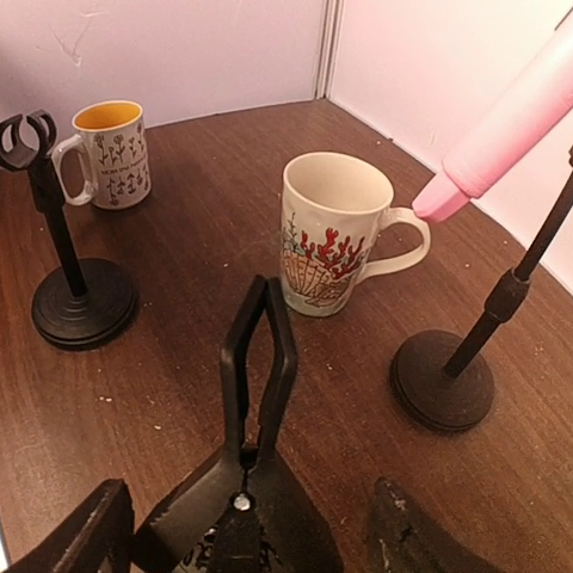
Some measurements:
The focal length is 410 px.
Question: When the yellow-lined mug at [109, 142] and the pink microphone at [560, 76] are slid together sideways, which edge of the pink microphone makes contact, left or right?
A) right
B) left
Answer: B

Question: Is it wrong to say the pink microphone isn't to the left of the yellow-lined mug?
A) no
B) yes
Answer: A

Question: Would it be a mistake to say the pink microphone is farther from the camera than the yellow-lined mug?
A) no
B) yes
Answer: B

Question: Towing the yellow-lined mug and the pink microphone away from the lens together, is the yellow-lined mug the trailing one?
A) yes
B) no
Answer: B

